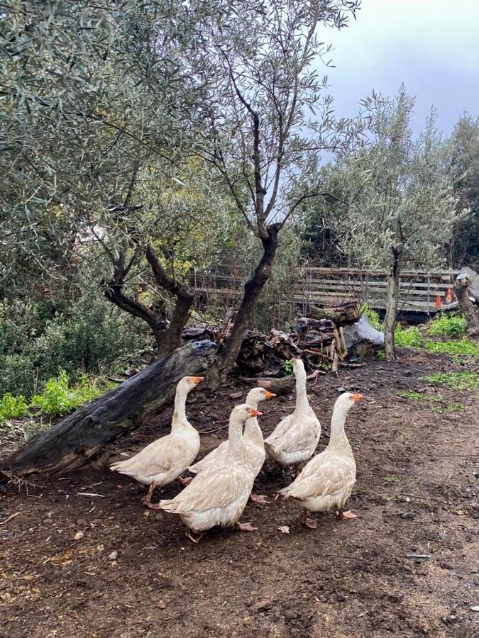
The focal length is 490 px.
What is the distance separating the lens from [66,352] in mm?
9602

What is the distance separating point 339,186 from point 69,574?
552 cm

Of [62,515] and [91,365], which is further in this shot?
[91,365]

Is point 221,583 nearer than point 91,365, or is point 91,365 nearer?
point 221,583

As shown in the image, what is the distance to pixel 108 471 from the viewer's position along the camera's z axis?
491 cm

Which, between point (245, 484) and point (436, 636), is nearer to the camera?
point (436, 636)

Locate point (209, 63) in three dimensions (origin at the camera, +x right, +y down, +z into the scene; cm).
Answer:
(-33, -284, 542)

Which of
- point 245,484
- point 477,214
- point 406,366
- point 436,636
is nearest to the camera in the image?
point 436,636

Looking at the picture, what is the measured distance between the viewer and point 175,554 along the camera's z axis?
3.54 m

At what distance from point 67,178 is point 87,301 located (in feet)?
22.0

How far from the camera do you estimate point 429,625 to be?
110 inches

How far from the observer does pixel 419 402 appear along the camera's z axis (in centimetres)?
745

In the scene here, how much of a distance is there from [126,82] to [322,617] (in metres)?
4.03

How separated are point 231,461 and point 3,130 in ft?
9.15

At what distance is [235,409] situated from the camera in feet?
13.6

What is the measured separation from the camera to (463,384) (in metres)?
8.43

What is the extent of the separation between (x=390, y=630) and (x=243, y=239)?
1077cm

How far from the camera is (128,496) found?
4391 millimetres

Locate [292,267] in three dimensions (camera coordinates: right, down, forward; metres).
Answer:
(1.55, -1.50, 14.23)

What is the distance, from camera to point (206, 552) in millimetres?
3574

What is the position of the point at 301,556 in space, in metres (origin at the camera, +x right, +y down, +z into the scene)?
(0.44, 1.70, 3.49)

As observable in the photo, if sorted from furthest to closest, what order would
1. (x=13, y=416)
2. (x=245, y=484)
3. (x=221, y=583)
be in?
(x=13, y=416)
(x=245, y=484)
(x=221, y=583)

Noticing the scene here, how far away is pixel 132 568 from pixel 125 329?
7616 millimetres
